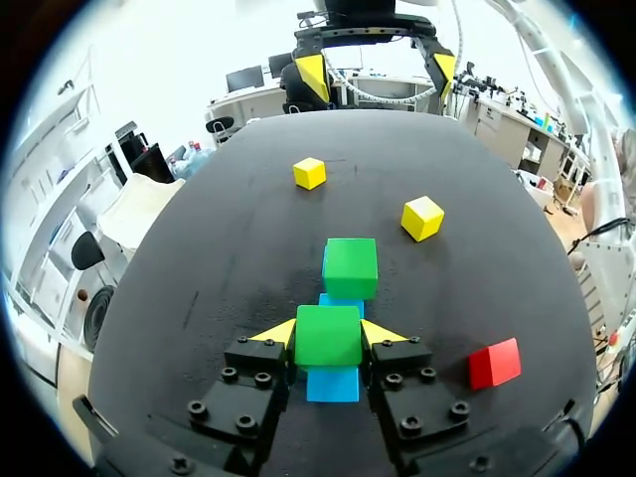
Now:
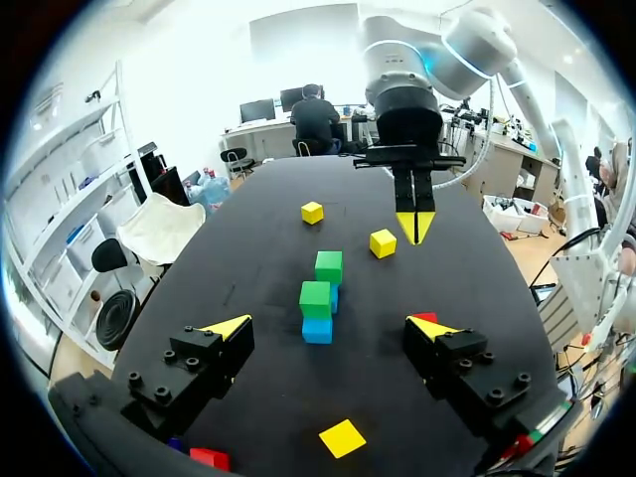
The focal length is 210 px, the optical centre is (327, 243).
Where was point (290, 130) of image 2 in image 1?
[280, 96]
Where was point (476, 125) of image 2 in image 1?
[481, 93]
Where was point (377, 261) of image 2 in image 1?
[414, 245]
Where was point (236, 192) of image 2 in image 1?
[214, 156]
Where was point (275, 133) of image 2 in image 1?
[264, 100]
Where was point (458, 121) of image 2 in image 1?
[461, 88]
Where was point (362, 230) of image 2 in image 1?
[382, 195]
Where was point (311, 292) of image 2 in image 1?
[325, 329]
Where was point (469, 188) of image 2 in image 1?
hidden
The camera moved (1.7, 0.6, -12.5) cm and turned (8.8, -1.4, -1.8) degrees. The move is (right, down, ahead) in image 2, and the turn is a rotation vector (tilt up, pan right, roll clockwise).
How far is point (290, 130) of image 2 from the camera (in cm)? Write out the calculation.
Same point in image 1: (280, 96)
Lens distortion: too large to triangulate
Estimated depth ≈ 276.4 cm
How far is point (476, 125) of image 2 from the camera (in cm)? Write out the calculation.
Same point in image 1: (481, 93)
Lens distortion: too large to triangulate
Estimated depth ≈ 146.1 cm
